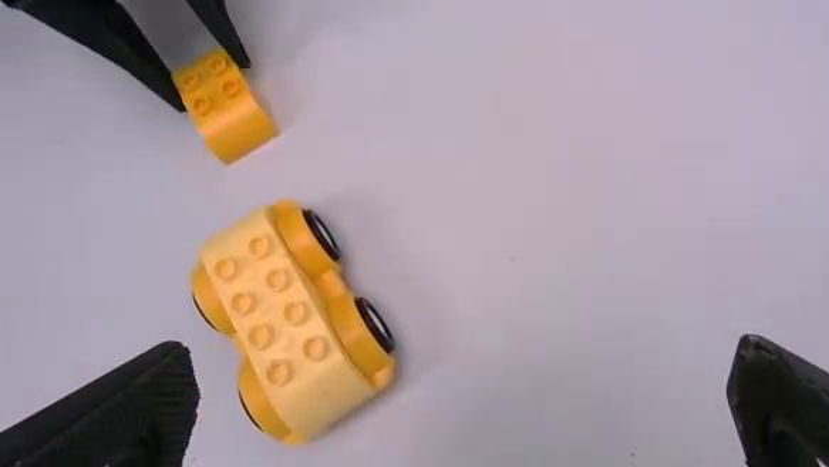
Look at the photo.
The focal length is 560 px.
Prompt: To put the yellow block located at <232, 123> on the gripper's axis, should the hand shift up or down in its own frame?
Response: down

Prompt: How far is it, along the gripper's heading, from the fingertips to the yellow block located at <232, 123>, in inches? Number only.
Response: 7.2

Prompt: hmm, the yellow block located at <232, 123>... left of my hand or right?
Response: left

